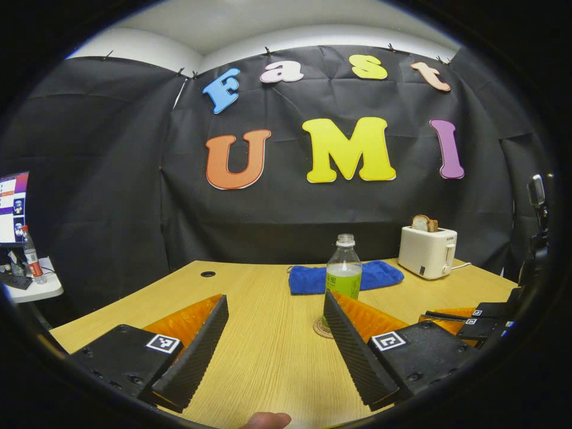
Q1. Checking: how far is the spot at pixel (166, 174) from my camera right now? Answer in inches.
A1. 29.0 in.

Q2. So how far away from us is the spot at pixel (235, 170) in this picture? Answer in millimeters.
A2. 712 mm.

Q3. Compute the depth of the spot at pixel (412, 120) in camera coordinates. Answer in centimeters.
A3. 57.2 cm.

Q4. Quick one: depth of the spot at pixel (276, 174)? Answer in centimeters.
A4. 68.2 cm.

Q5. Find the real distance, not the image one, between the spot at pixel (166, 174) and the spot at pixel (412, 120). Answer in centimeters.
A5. 112.0 cm.

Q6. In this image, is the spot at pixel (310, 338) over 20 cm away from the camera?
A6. Yep.

